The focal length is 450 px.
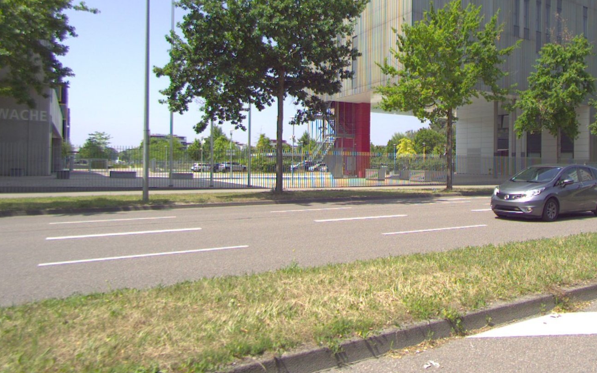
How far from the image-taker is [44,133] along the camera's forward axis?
38.3 m

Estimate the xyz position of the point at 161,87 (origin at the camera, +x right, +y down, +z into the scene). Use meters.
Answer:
(-5.49, -3.87, 18.97)

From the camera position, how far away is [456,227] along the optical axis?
951cm

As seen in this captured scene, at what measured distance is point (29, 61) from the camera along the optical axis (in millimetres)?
16331

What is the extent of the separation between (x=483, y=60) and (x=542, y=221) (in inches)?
675

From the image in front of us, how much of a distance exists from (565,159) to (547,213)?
107 feet

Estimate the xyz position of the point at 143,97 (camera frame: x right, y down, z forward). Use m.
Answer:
(-5.68, -3.20, 17.36)

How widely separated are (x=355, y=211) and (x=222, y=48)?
8.97 m

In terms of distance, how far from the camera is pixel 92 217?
1256 centimetres

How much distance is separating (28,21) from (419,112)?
1902 cm

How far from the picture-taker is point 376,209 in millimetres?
13851

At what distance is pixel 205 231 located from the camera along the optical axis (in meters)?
9.63

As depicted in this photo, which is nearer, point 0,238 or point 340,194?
point 0,238

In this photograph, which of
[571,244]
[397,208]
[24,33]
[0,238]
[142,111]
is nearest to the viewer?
[571,244]

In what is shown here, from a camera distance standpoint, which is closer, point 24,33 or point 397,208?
point 397,208

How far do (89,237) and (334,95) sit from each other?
34.4 m

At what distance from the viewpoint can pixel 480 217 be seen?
11333 mm

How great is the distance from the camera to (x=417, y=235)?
8.39m

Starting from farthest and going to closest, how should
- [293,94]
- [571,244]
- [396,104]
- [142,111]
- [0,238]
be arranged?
[396,104], [293,94], [142,111], [0,238], [571,244]

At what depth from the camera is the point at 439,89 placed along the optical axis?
21.1 m

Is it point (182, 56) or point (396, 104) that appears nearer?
point (182, 56)

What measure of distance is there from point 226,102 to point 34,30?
26.6 ft

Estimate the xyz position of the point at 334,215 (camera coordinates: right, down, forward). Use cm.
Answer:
(97, 74, 1222)
